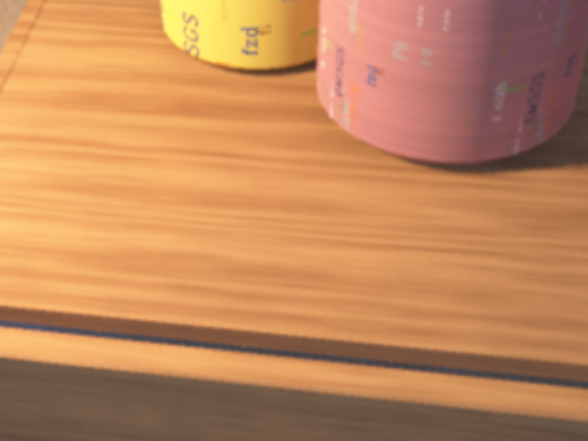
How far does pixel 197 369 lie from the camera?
0.360 metres

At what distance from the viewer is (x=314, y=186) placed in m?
0.413

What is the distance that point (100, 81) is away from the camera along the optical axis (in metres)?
0.458

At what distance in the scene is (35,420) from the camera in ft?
1.249

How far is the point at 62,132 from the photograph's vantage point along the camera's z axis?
1.420 ft

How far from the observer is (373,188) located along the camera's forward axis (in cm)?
41.2
